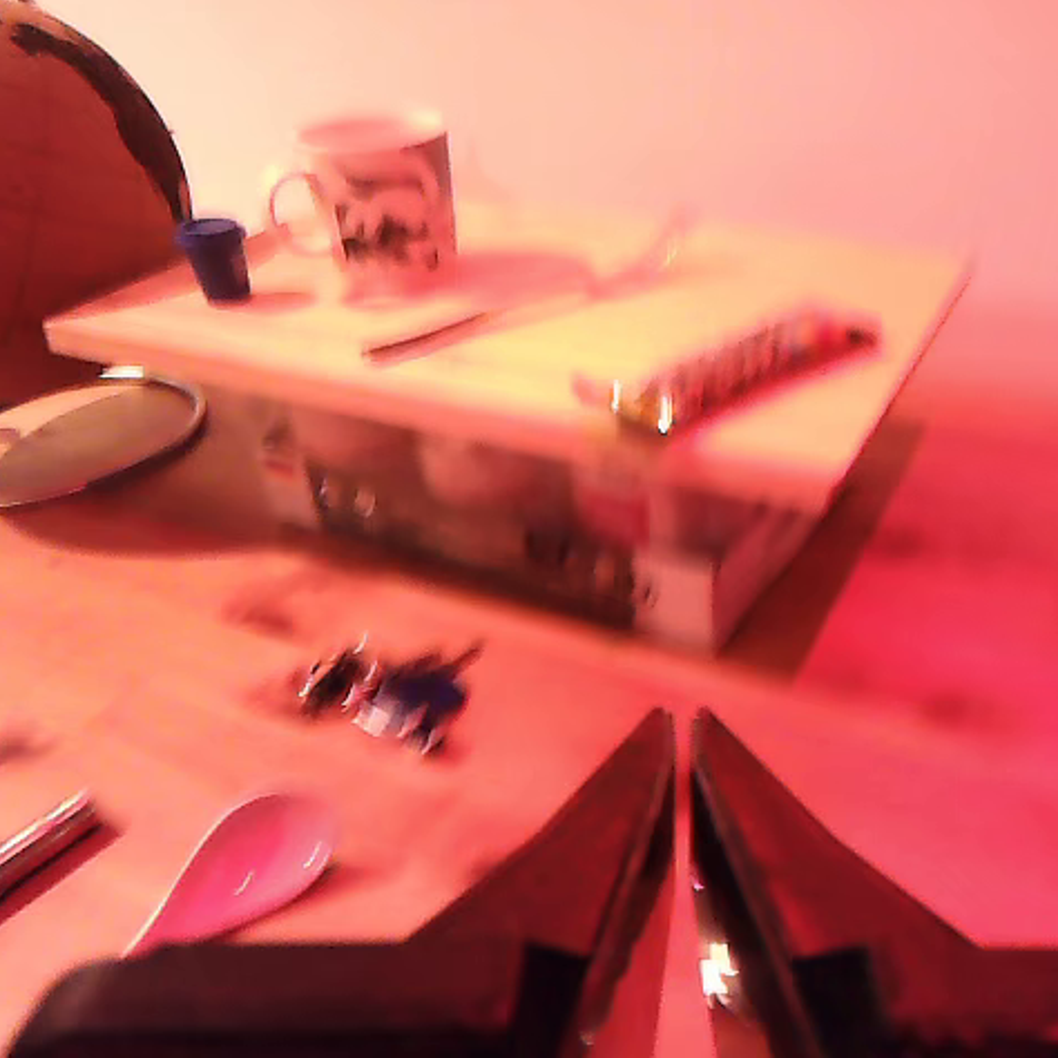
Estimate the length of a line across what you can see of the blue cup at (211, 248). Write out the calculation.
Real size ≈ 4.3 cm
Opposite edges: (209, 220), (216, 300)
Size in the image = √((216 − 209)² + (300 − 220)²) = 80 px
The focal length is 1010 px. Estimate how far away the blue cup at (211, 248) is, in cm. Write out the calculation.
Distance from the camera = focal length × real size / size in the image = 1010 × 4.3 / 80 = 54.3 cm
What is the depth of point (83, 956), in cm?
39.2
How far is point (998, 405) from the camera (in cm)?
74.2
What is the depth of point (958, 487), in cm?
65.0
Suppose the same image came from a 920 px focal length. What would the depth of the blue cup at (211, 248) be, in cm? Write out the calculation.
Distance from the camera = focal length × real size / size in the image = 920 × 4.3 / 80 = 49.5 cm
